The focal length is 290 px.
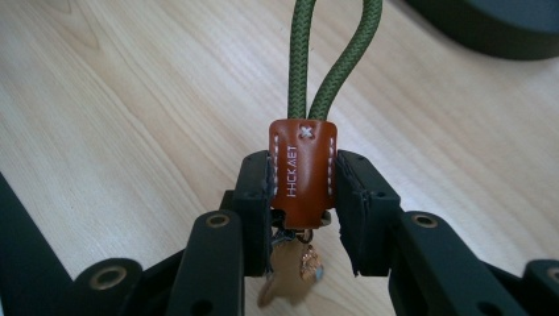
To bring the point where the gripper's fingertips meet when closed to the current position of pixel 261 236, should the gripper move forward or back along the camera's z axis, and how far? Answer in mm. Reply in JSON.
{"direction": "back", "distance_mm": 35}

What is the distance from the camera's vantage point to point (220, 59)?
19.8cm

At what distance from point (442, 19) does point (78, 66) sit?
9.90 inches

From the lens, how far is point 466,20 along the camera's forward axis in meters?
0.176

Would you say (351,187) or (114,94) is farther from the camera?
(114,94)

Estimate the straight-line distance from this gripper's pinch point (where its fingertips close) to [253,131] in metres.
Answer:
0.082

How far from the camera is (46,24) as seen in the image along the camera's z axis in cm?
21.0

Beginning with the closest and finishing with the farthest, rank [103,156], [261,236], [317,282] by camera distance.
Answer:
[261,236], [317,282], [103,156]

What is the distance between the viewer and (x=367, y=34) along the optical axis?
0.104m

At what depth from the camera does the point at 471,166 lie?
17.6 cm

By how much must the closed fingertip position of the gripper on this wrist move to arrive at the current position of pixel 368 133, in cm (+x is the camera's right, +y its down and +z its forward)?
(4.8, -2.2, 7.0)

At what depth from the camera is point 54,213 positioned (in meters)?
0.180

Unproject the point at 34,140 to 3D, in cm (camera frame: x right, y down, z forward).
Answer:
(-16.4, -1.2, 19.1)

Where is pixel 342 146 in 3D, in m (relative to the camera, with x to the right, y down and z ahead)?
(0.040, -0.007, 0.181)

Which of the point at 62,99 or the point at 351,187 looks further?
the point at 62,99

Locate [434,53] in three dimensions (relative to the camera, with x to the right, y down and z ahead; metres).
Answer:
(0.105, -0.071, 0.193)

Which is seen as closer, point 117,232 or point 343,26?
point 117,232

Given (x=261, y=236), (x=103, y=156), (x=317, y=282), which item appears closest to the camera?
(x=261, y=236)

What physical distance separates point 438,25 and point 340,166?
0.162 meters

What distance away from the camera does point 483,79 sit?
0.615 feet

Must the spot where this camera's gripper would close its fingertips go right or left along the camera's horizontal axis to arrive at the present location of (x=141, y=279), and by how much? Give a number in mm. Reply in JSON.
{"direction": "left", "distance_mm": 37}

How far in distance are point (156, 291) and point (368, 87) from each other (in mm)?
171

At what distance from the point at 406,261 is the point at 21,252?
0.219 m

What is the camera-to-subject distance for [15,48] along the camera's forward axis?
20.6 cm

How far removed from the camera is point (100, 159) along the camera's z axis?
18.6 centimetres

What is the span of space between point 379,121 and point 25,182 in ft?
0.762

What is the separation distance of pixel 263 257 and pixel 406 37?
0.185 metres
